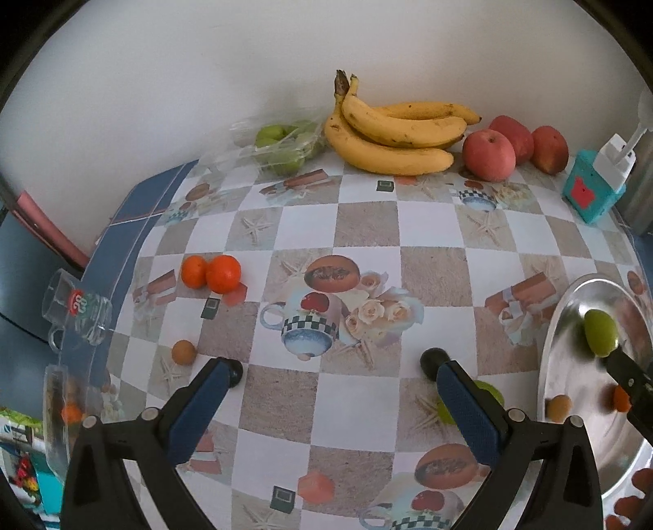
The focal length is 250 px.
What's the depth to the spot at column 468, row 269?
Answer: 8.3 in
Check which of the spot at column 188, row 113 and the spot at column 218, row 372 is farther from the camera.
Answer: the spot at column 188, row 113
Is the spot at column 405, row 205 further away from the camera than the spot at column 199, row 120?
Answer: no
